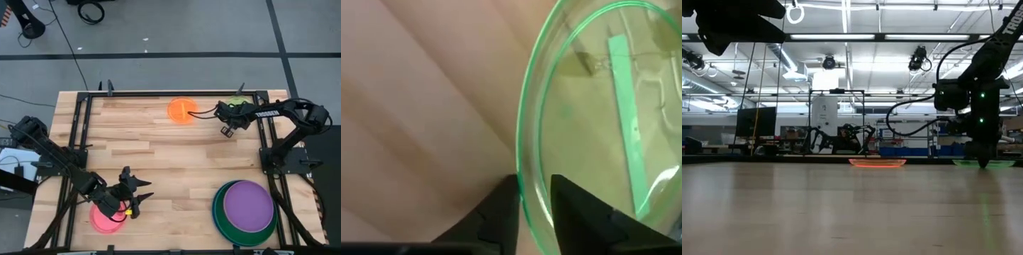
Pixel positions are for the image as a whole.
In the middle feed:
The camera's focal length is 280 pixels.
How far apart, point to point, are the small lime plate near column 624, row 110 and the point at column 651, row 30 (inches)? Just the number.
1.8
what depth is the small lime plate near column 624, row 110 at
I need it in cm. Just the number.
14.8
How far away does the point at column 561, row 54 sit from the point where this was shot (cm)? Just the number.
12.3
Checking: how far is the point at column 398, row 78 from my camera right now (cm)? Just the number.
9.4
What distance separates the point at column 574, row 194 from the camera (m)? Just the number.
0.085
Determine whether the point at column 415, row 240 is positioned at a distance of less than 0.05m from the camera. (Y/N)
N
